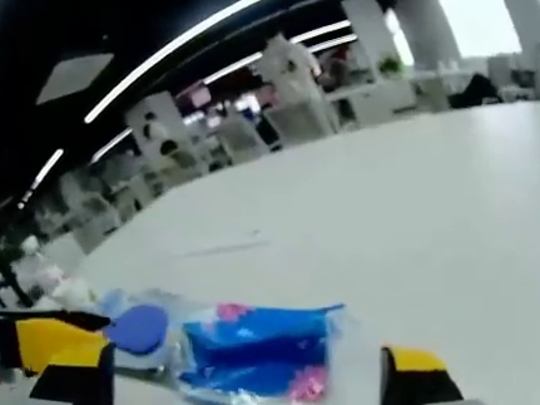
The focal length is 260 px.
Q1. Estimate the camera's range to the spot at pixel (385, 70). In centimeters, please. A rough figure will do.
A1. Close to 285 cm.

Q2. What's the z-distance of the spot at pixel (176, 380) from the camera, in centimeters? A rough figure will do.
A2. Roughly 20 cm.

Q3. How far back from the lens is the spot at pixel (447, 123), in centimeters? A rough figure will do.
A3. It's roughly 59 cm from the lens.

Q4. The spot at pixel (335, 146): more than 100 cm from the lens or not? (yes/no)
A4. no

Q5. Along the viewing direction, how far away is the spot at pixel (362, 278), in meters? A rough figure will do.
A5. That's 0.24 m.

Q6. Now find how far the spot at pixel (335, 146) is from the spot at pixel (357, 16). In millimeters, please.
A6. The distance is about 5111 mm.

